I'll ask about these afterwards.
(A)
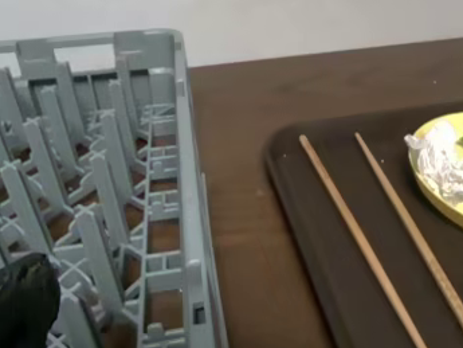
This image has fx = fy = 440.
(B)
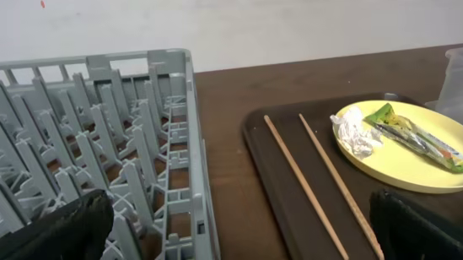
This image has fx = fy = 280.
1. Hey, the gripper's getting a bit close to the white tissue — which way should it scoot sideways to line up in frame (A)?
right
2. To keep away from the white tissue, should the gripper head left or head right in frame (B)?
left
